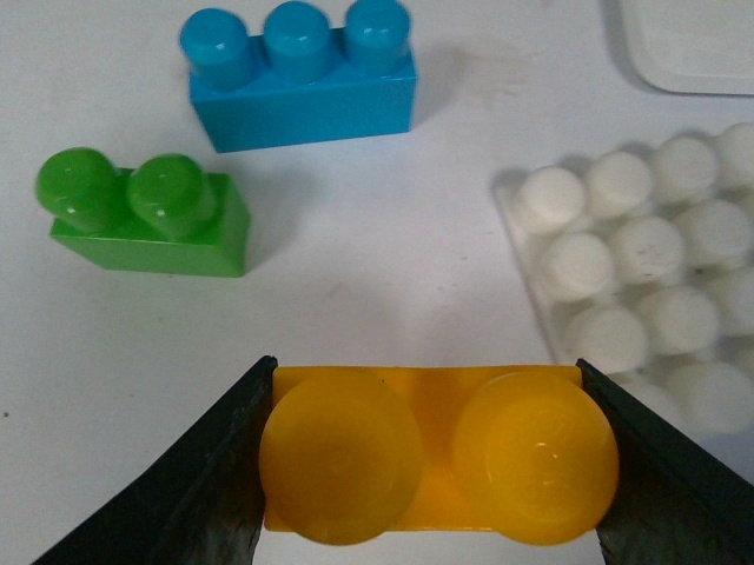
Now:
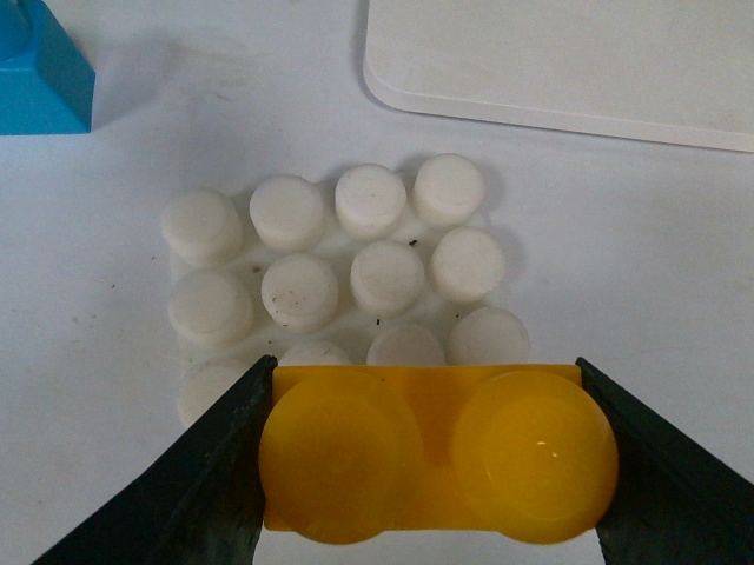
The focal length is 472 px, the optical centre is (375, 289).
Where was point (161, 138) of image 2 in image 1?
[469, 132]
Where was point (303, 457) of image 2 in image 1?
moved
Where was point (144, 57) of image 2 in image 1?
[436, 64]
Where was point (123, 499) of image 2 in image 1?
on the gripper
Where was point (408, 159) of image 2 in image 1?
[681, 136]
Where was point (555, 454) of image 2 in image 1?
moved
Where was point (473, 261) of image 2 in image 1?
out of view
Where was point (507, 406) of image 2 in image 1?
moved
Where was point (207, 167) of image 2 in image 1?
[514, 154]
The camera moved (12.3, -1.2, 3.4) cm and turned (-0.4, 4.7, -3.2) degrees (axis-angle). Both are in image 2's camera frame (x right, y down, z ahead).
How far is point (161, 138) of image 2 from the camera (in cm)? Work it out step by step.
Same point in image 1: (469, 132)
Lens distortion: small
Corrected for the turn = (469, 132) rotated by (0.4, -4.7, 3.2) degrees = (438, 135)
Shift in x = 438 − 161 = 277 px
Pixels from centre = 438 − 375 = 63 px
Depth = (focal length × move right − pixels from centre × move ahead) ÷ shift = (472 × 12.3 − 63 × 3.4) ÷ 277 = (5805.6 − 214.2) ÷ 277 = 5591.4 ÷ 277 = 20.2 cm
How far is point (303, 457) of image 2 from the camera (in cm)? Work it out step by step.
Same point in image 1: it moved, so can't triangulate
Depth ≈ 7.0 cm
